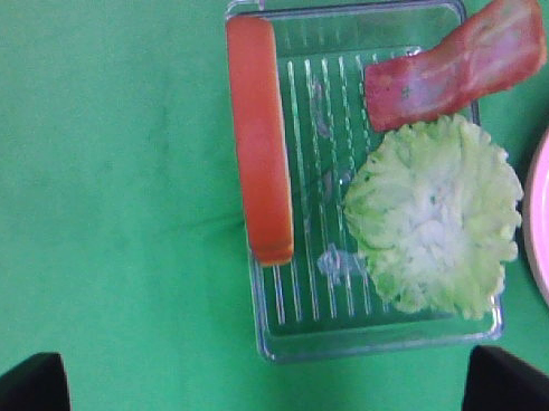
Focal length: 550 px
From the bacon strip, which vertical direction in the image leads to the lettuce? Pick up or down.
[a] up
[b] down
b

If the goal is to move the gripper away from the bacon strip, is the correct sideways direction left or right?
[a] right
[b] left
b

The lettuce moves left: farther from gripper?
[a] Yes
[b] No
b

